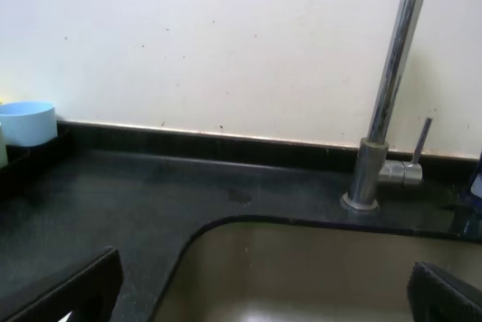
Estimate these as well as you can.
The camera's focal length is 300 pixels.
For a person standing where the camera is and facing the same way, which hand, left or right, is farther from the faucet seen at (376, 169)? Left.
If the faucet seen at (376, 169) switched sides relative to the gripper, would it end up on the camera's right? No.
